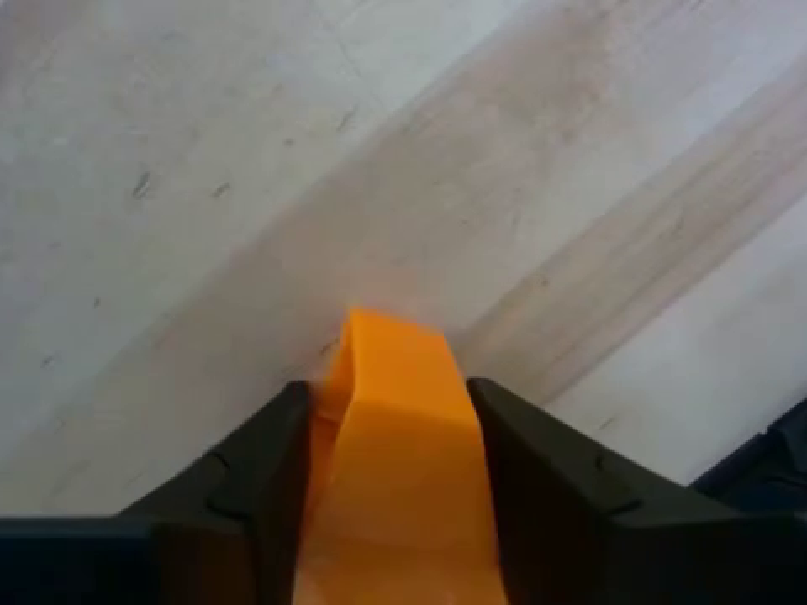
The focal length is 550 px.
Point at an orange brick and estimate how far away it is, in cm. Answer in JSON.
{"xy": [390, 446], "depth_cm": 7.7}
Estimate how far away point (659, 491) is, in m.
0.063
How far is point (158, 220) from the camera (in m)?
0.083
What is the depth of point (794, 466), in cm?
15.0
